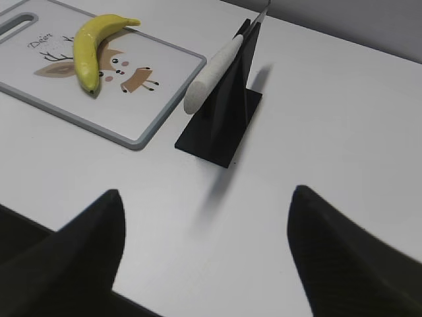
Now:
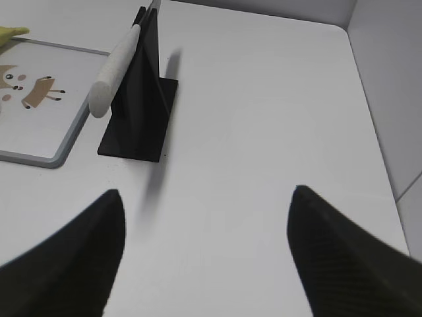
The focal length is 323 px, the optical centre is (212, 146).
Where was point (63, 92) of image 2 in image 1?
[157, 84]
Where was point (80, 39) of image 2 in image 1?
[181, 39]
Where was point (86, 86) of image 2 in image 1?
[177, 83]
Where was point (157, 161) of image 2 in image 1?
[227, 167]
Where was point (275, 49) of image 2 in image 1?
[370, 82]
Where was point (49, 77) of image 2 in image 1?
[148, 68]
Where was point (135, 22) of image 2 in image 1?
[239, 32]
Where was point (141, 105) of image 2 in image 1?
[224, 111]
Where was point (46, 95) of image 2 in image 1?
[142, 84]
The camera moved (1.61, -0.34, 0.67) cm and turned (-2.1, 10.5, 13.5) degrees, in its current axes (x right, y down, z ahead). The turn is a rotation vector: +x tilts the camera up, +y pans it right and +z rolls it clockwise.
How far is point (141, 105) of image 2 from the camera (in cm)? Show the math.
Same point in image 1: (224, 111)
Lens distortion: small
Corrected for the turn = (224, 111) rotated by (2.1, -10.5, -13.5) degrees = (155, 104)
Parallax in x = 155 - 141 = 14 px
Pixels from centre = 155 - 212 = -57 px
Depth = (focal length * move right - pixels from centre * move ahead) / parallax = (323 * 1.61 - (-57) * 0.67) / 14 = (520.03 - (-38.19)) / 14 = 558.22 / 14 = 39.9 cm
